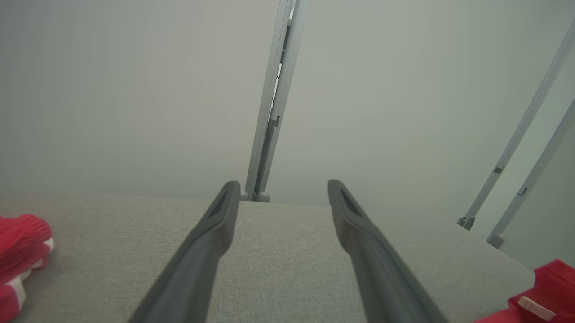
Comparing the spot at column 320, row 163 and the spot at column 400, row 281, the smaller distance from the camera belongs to the spot at column 400, row 281.
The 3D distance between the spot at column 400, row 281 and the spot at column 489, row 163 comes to 1203 mm.
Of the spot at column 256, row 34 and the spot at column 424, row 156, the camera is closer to the spot at column 256, row 34.
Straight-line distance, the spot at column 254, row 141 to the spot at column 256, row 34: 278 mm.
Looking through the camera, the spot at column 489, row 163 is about 925 mm away.
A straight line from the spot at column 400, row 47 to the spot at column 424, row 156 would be 408 mm long.
